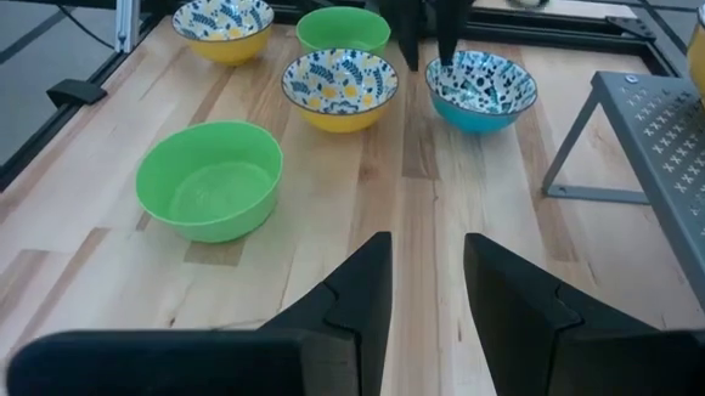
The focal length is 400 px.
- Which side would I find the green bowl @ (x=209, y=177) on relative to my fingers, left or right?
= left
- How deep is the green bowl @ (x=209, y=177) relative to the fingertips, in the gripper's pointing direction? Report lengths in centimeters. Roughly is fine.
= 26
